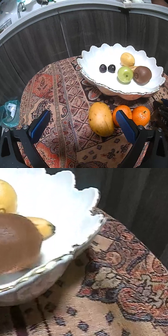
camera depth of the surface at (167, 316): 6 inches
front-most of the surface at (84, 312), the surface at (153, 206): The surface at (84, 312)
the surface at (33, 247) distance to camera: 5 inches
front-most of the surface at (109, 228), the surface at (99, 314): The surface at (99, 314)
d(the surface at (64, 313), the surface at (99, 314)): 1 inch
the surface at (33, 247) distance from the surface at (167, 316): 5 inches
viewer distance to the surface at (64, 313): 6 inches
